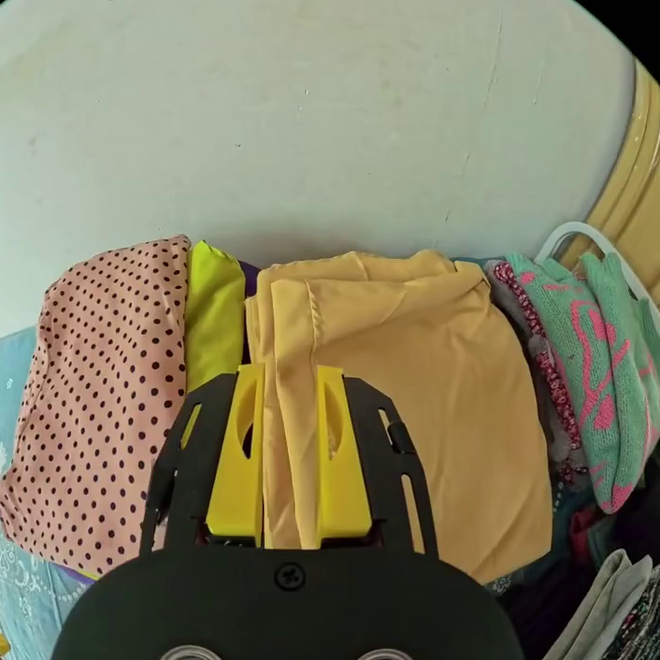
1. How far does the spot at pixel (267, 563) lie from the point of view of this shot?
3.8 centimetres
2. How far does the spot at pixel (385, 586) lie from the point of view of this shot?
3.7 centimetres
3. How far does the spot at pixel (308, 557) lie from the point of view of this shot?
4.1 centimetres
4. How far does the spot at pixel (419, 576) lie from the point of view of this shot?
3.9 centimetres
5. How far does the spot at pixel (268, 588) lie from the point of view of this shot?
3.3 centimetres
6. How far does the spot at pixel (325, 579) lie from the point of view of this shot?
3.7 centimetres
